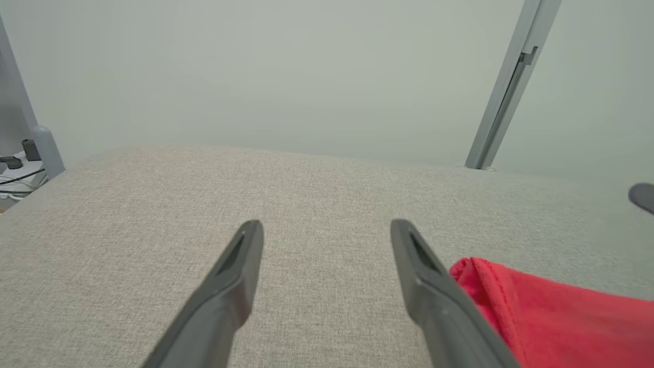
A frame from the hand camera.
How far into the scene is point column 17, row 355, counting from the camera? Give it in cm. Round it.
17cm
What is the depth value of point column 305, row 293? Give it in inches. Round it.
8in
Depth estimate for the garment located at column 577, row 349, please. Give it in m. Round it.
0.15m
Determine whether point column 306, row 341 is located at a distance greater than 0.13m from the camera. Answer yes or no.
Yes
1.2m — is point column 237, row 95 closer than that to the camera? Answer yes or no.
Yes
